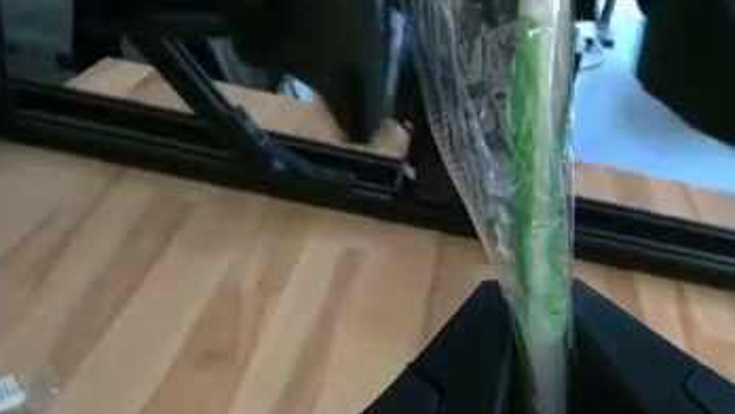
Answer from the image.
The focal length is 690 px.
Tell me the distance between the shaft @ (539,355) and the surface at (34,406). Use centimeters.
35.8
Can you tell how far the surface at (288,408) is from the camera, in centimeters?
39.6
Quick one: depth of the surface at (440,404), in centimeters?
6.7
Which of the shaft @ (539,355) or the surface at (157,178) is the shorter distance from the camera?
shaft @ (539,355)
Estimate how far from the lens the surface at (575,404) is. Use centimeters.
8.6
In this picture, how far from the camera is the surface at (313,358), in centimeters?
43.0
